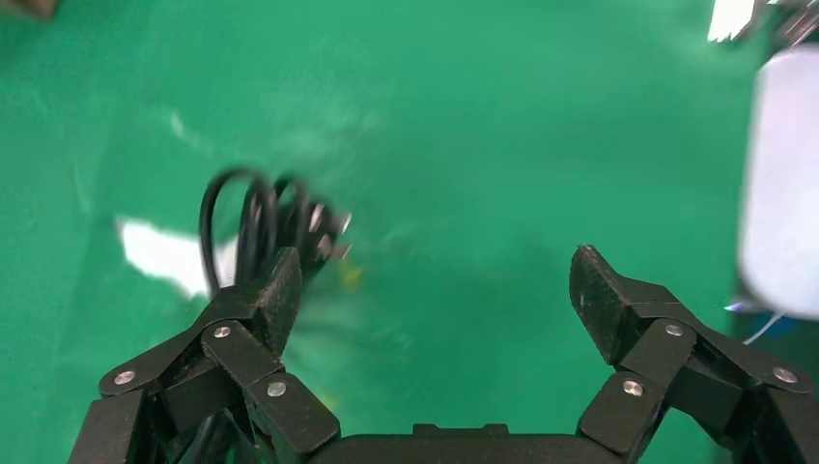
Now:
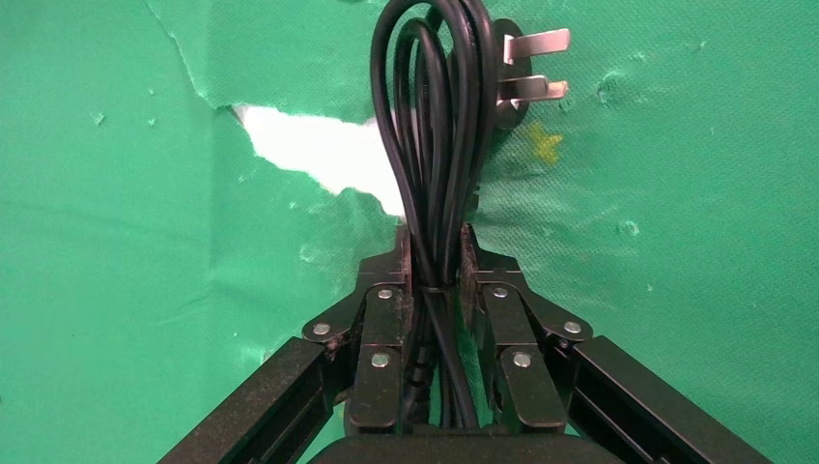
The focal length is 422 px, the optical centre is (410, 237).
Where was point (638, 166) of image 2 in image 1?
[411, 298]
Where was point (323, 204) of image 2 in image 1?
[176, 309]
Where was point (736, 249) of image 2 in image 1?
[472, 361]
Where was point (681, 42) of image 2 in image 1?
[438, 219]
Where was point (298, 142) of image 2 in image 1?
[163, 255]
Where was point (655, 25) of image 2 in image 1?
[423, 207]
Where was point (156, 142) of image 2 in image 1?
[32, 241]
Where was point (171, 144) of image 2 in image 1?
[46, 244]
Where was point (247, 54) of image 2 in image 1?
[132, 183]
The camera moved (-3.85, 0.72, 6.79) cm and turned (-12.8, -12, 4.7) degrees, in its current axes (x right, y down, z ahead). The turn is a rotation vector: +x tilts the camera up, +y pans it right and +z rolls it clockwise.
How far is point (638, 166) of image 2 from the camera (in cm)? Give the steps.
In image 1: (411, 298)
Lens distortion: small
With the camera's turn undone = (411, 298) rotated by (12.8, 12, -4.7) degrees = (502, 199)
Parallax in x = 502 − 638 = -136 px
Pixels from centre = 502 − 410 = 92 px
Depth = (focal length × move right − pixels from centre × move ahead) ÷ parallax = (422 × (-3.85) − 92 × 6.79) ÷ (-136) = (-1624.7 − 624.68) ÷ (-136) = -2249.38 ÷ (-136) = 16.5 cm
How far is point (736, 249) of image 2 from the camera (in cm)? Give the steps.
In image 1: (472, 361)
Lens distortion: small
With the camera's turn undone = (472, 361) rotated by (12.8, 12, -4.7) degrees = (569, 258)
Parallax in x = 569 − 736 = -167 px
Pixels from centre = 569 − 410 = 159 px
Depth = (focal length × move right − pixels from centre × move ahead) ÷ parallax = (422 × (-3.85) − 159 × 6.79) ÷ (-167) = (-1624.7 − 1079.61) ÷ (-167) = -2704.31 ÷ (-167) = 16.2 cm
